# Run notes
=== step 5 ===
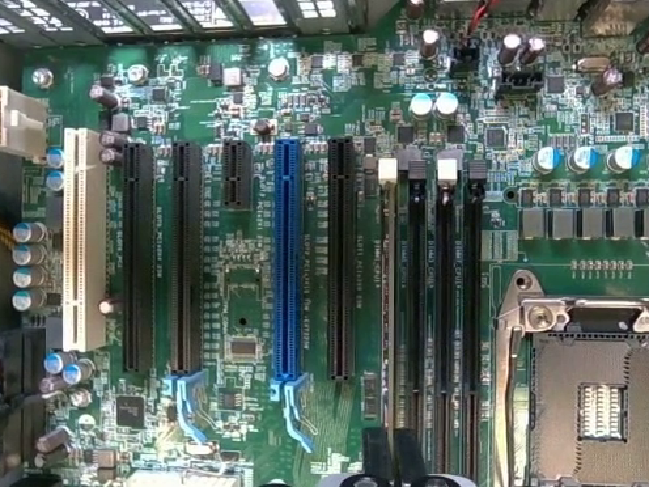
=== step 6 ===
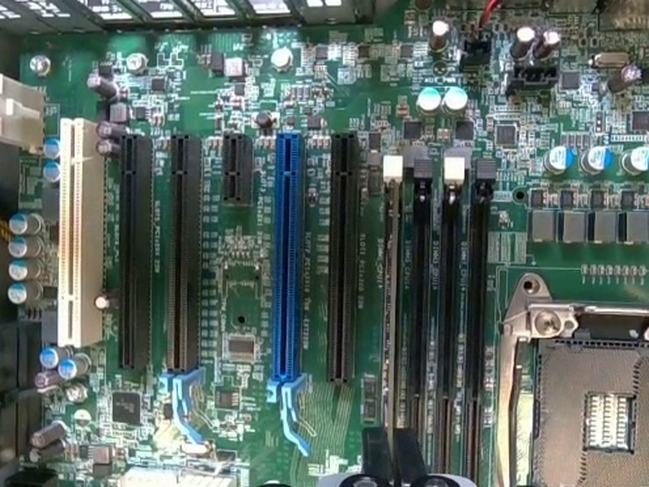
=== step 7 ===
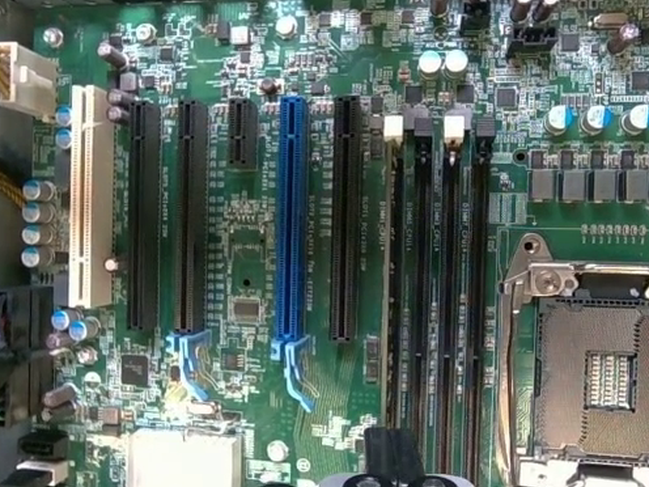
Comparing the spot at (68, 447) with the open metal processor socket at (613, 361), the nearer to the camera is the open metal processor socket at (613, 361).
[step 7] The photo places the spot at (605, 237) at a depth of 0.179 m.
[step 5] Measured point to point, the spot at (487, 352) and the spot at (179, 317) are 0.118 m apart.
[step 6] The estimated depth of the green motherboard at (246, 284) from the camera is 0.201 m.
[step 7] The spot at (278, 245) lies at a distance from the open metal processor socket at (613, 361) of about 0.128 m.
